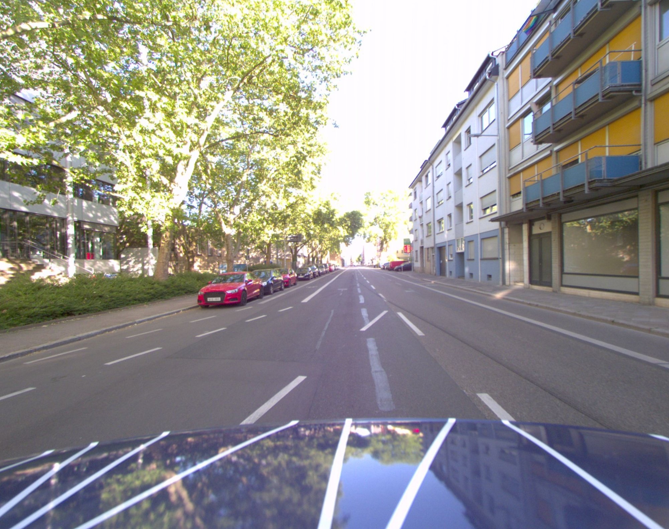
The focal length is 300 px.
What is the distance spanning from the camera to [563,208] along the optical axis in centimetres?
1193

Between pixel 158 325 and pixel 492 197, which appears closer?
pixel 158 325

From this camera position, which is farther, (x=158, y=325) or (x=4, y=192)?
(x=4, y=192)

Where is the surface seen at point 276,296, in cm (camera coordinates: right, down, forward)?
(-321, 180, 1745)

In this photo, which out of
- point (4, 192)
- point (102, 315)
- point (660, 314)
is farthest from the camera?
point (4, 192)

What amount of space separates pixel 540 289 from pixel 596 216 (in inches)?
175

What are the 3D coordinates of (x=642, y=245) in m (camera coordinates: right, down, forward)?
(9.24, -0.58, 8.65)

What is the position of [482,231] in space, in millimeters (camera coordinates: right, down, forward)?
(9981, -2200, 19865)

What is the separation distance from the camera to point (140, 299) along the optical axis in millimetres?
12793

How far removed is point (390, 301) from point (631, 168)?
29.1 ft

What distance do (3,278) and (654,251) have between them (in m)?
24.9

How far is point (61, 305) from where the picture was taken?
9.72 meters

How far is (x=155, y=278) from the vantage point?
15.3 meters

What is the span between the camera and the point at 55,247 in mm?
23276

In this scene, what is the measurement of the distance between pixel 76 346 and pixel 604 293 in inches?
624

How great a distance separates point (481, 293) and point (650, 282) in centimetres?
700

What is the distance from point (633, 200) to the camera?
9026 mm

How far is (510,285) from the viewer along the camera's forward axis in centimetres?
1642

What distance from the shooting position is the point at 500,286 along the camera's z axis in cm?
1688

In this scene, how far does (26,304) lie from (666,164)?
18429 mm

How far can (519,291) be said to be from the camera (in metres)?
14.5

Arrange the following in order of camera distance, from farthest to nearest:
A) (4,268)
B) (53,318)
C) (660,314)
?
(4,268)
(53,318)
(660,314)

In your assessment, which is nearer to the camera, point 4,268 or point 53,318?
point 53,318
